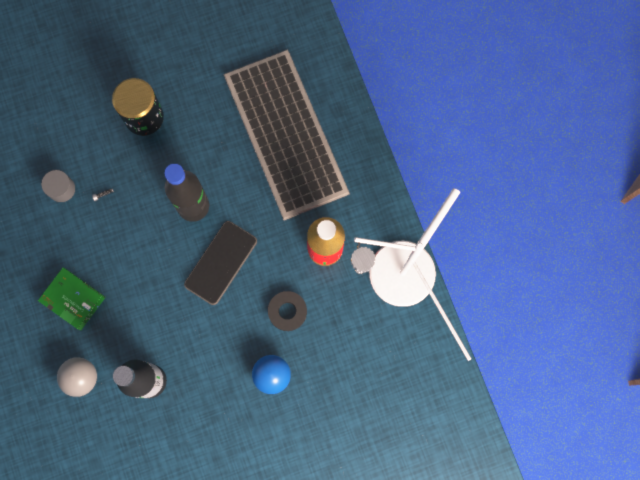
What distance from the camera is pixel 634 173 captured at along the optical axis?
2638 mm

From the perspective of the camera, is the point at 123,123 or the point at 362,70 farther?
the point at 362,70

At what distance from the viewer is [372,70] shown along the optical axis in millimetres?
2690

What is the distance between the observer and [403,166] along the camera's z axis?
8.646 ft

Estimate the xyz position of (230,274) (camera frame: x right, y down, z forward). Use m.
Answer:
(-0.161, 0.062, 1.623)

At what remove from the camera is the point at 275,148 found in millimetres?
1659

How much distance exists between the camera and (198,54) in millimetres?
1710

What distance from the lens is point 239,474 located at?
61.65 inches

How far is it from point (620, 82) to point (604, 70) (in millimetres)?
59

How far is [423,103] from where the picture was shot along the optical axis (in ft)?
8.767

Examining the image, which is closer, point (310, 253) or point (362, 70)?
point (310, 253)

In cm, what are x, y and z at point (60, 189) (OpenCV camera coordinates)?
(-46.6, -9.1, 161.7)

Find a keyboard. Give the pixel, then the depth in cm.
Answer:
(286, 135), 166.7 cm

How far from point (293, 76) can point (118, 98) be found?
32.7 centimetres

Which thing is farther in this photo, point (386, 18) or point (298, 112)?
point (386, 18)

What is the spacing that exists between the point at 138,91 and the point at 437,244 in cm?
123.7

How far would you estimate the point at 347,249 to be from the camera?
164.2 cm

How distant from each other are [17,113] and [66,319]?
40.7 cm
